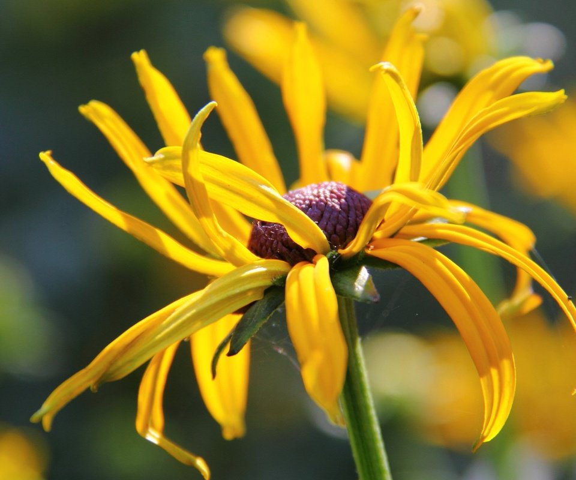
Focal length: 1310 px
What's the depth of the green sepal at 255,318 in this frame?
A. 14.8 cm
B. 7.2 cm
A
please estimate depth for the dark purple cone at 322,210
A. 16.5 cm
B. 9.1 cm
A
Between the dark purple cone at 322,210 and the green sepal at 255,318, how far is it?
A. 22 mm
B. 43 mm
A
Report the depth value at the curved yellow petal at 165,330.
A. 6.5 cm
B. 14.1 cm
B
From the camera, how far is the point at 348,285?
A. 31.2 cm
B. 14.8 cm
B
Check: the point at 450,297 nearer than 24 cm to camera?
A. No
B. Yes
B
